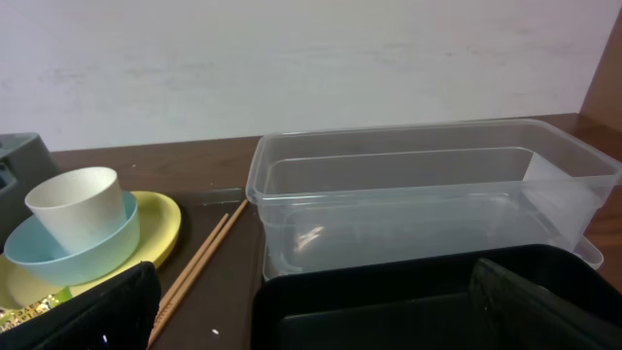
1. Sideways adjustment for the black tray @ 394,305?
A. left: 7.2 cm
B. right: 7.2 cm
B
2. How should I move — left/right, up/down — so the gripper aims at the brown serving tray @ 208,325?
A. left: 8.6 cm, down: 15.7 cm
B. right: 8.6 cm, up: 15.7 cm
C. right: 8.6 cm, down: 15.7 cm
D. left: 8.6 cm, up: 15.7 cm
A
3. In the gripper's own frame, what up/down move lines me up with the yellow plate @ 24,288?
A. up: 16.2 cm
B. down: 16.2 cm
B
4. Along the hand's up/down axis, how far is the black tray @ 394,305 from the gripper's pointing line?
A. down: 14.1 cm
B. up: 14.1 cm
A
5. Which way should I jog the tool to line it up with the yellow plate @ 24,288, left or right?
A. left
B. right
A
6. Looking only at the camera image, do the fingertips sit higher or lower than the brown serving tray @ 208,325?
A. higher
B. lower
A
